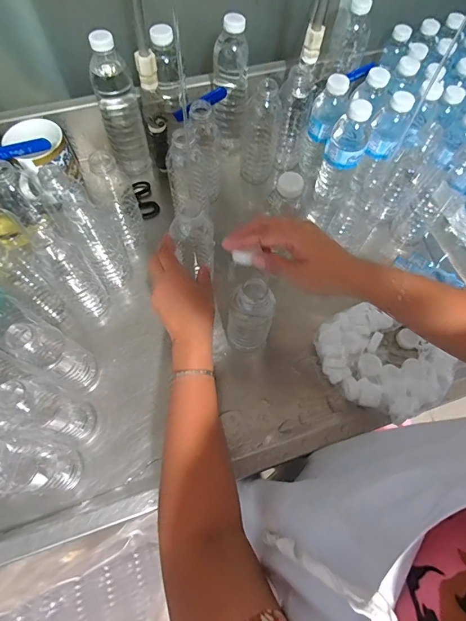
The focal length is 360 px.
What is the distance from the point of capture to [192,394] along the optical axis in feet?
1.30

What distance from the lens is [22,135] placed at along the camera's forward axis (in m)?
0.57

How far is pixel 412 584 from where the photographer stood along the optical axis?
191 mm

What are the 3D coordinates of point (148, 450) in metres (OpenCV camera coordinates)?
(-0.113, 0.189, 0.487)

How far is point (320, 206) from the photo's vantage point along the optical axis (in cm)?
66.3

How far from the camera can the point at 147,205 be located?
0.63m

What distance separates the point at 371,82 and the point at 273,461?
560 millimetres

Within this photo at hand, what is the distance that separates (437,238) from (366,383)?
1.017 feet

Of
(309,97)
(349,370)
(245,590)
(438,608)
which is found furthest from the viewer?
(309,97)

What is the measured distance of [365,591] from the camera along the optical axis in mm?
190

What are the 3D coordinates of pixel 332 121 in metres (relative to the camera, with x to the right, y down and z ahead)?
(0.157, -0.296, 0.568)

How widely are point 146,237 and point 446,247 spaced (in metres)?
0.51

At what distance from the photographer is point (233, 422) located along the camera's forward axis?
502 millimetres

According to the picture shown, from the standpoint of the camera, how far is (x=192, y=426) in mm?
377

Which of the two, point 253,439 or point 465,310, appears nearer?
point 465,310

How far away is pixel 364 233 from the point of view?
0.64 m

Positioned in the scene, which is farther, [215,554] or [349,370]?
[349,370]

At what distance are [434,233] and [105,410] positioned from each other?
1.982ft

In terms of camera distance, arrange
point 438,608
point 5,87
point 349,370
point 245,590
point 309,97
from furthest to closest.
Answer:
point 5,87
point 309,97
point 349,370
point 245,590
point 438,608

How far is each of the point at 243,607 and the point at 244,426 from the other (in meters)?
0.23

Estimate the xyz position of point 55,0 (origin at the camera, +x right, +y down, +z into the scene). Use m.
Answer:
(-0.273, -0.478, 0.559)

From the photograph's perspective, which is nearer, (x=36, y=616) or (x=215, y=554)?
(x=215, y=554)

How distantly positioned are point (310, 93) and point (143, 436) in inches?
22.76
